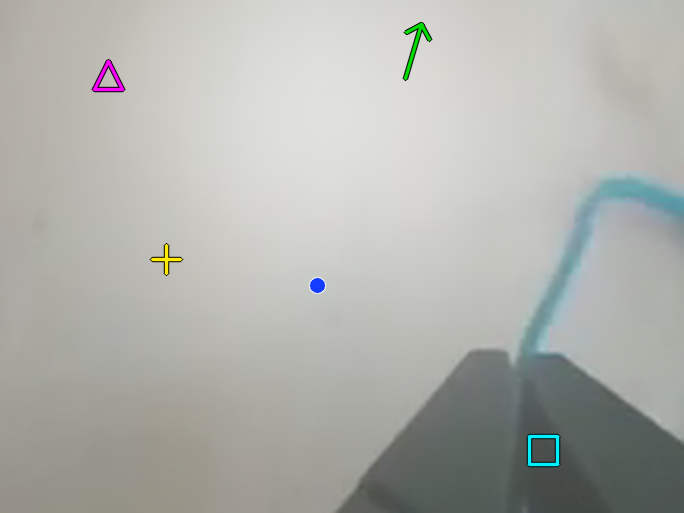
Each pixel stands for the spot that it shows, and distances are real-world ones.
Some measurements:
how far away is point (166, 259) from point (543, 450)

6.1 cm

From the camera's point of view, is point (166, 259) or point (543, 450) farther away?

Point (166, 259)

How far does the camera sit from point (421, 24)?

14.6 cm

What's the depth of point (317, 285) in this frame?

13.6 cm

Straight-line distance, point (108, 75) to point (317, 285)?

3.8 cm

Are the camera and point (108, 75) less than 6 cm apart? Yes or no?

No

